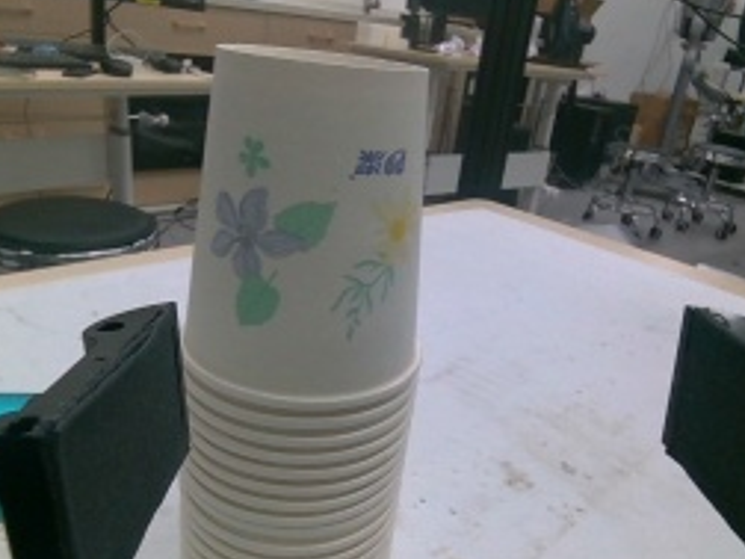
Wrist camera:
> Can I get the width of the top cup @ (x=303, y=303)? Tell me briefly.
A grasp on the top cup @ (x=303, y=303) requires a jaw opening of about 2 inches.
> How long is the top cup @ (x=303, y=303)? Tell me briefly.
From one end to the other, the top cup @ (x=303, y=303) is roughly 3 inches.
